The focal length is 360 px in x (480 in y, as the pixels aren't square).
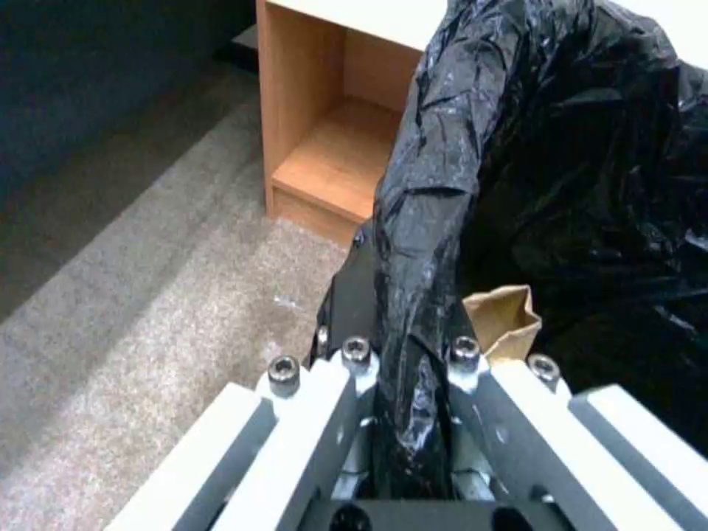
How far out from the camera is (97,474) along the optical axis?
39.5 centimetres

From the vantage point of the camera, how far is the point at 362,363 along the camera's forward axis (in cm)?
9.5

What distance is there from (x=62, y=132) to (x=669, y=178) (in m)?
0.534

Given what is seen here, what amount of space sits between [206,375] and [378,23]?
415mm

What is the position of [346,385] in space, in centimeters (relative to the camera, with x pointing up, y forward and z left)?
(-2.1, 8.6, 0.2)

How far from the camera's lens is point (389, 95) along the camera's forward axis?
782mm

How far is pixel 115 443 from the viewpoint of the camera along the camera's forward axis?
1.363 feet

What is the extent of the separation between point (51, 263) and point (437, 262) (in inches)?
26.12

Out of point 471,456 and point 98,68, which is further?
point 98,68

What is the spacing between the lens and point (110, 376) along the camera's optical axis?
0.460 m

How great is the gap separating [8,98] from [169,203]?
32.1 centimetres

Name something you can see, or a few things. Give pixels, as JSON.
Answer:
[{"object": "crinkly black bag", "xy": [545, 169]}]

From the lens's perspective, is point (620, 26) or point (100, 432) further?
point (100, 432)

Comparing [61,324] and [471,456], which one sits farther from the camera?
[61,324]

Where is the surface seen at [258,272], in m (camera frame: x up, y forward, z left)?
(-0.002, 0.586, 0.158)

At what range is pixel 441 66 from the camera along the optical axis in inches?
5.27

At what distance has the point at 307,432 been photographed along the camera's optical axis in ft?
0.236

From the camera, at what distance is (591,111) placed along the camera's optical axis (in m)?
0.181
